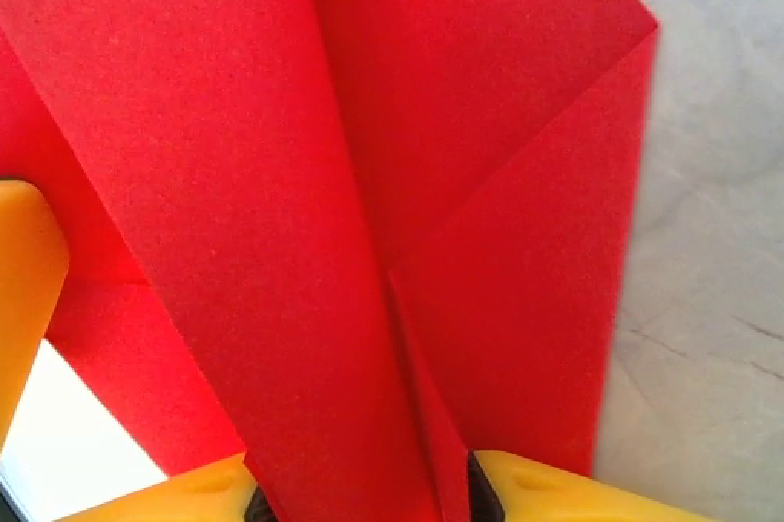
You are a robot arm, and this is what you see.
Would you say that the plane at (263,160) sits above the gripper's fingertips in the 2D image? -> Yes.
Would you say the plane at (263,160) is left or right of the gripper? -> For the plane at (263,160), it's left.
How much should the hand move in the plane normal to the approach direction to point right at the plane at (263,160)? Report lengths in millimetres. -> Move the gripper 15 mm left and 48 mm up.
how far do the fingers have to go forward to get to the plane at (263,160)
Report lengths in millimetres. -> The plane at (263,160): 9 mm.
